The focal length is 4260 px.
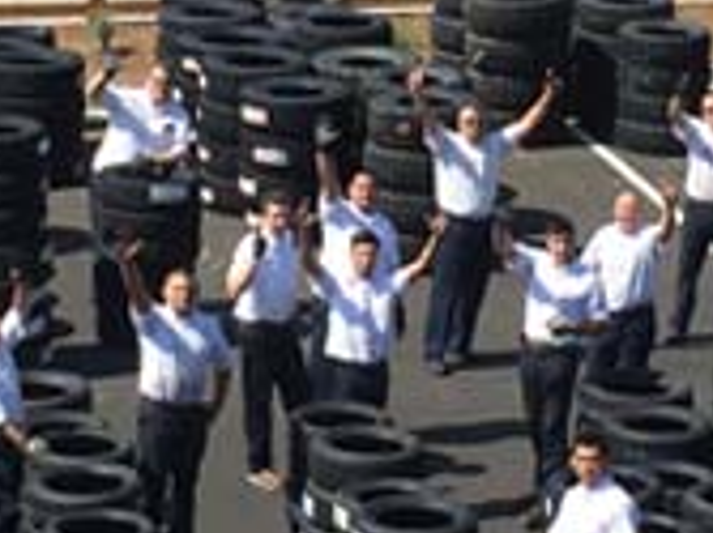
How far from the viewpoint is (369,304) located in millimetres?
26792

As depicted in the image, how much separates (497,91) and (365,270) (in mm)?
9296

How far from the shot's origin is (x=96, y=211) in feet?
102

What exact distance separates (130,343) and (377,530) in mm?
6962

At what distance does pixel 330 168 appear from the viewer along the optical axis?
3024cm

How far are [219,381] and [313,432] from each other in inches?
27.0

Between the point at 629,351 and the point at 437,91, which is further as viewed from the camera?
the point at 437,91

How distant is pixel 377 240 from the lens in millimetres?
27027

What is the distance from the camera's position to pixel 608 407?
26310 millimetres

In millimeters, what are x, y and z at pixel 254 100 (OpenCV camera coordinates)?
(-799, -1300, 33336)

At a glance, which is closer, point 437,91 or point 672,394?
point 672,394

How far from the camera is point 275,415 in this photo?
28.8 metres

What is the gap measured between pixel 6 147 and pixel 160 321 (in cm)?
501

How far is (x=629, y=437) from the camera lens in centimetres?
2569

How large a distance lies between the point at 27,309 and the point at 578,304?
3552 mm

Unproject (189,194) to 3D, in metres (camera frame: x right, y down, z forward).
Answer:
(-1.19, -0.52, 30.53)

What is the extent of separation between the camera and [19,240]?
30.2m

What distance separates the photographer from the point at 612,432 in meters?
25.9

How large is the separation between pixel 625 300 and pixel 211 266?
5886 millimetres

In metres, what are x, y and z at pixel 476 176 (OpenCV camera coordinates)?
(0.83, -0.62, 29.50)
